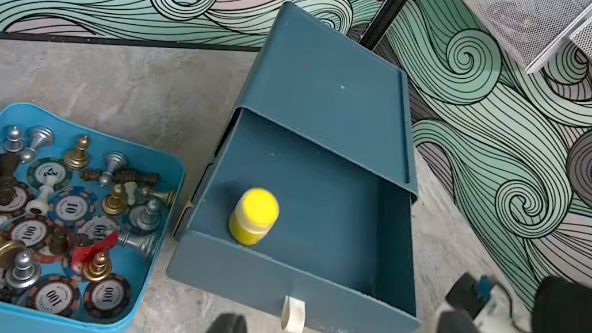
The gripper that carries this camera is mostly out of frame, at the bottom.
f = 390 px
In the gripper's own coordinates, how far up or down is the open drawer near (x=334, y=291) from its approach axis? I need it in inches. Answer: It's 5.5 in down.
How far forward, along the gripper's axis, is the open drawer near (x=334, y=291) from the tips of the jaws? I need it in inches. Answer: 5.0 in along the approach axis.
